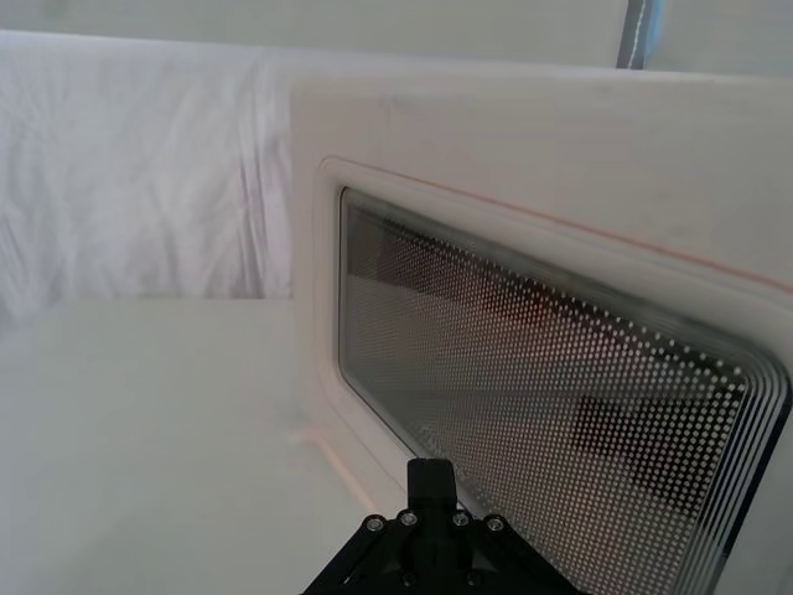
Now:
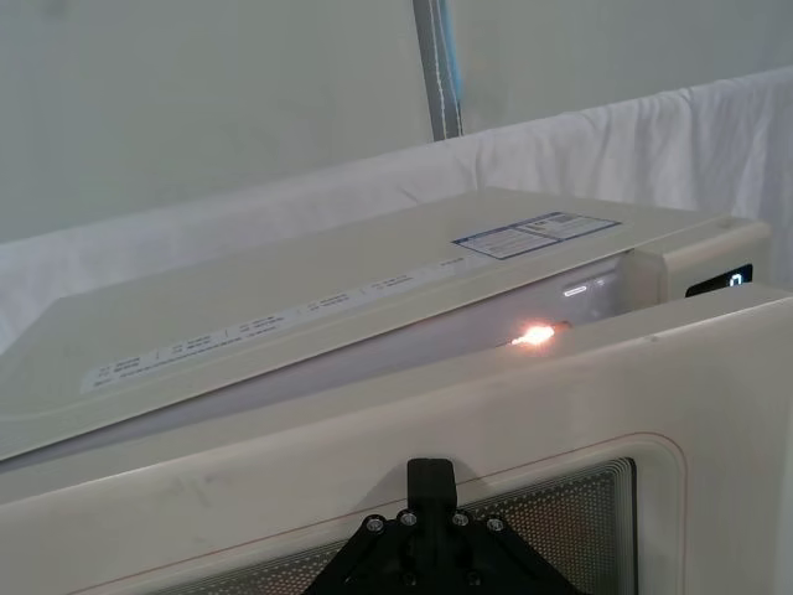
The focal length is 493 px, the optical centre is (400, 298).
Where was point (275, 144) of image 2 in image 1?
[478, 50]
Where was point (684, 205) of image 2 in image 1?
out of view
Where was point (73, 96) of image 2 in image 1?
out of view
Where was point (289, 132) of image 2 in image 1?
[493, 42]
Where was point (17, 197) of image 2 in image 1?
[277, 37]
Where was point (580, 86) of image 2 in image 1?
[773, 72]
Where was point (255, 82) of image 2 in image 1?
out of view
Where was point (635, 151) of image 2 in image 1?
out of view
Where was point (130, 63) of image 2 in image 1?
out of view
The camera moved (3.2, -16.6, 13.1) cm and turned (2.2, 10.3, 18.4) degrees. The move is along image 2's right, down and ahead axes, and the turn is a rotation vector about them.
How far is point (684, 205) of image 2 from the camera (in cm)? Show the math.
Same point in image 1: out of view, so can't triangulate
Depth by eye: about 72.9 cm
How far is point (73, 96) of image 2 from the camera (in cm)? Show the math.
Same point in image 1: out of view, so can't triangulate
Depth by eye: about 63.6 cm
